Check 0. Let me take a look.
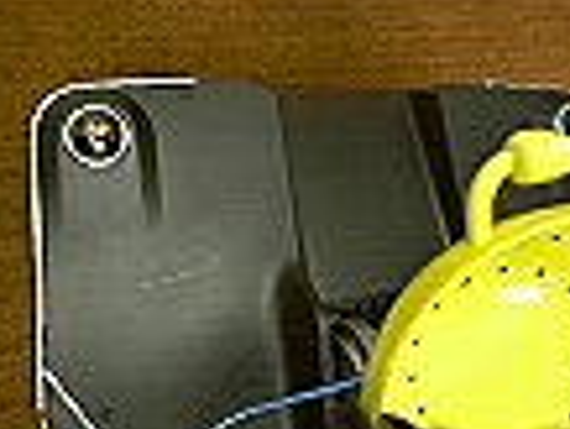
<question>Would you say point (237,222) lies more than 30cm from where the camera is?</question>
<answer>Yep</answer>
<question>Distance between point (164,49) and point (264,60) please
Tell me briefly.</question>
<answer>The Euclidean distance from point (164,49) to point (264,60) measures 12.3cm.</answer>
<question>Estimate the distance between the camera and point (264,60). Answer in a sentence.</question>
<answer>The distance from the camera to point (264,60) comes out to 60.6cm.</answer>
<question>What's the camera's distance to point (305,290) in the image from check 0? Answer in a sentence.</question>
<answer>Seen from the camera, point (305,290) in the image from check 0 lies at a depth of 41.4cm.</answer>
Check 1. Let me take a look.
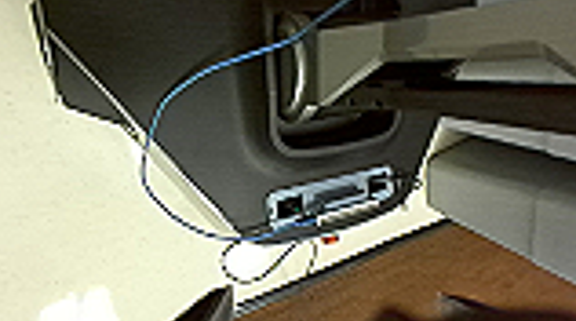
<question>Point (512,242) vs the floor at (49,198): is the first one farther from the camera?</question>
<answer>Yep</answer>
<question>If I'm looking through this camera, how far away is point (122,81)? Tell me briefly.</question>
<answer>Point (122,81) lies at roughly 35.6cm from the camera.</answer>
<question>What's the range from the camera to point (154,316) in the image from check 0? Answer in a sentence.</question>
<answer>In camera coordinates, point (154,316) in the image from check 0 has a depth of 40.2cm.</answer>
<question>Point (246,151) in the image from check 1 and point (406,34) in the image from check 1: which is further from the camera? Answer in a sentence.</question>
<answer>Of the pair point (246,151) in the image from check 1 and point (406,34) in the image from check 1, the one farther out is point (246,151) in the image from check 1.</answer>
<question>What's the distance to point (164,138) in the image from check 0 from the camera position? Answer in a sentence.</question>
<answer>The distance from the camera to point (164,138) in the image from check 0 comes out to 43.9cm.</answer>
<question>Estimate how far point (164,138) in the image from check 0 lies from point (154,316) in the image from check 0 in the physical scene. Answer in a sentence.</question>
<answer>From point (154,316) in the image from check 0 to point (164,138) in the image from check 0 it is 16.1cm.</answer>
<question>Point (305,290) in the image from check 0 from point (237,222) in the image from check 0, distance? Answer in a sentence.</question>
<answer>Point (237,222) in the image from check 0 lies at a distance from point (305,290) in the image from check 0 of about 8.9cm.</answer>
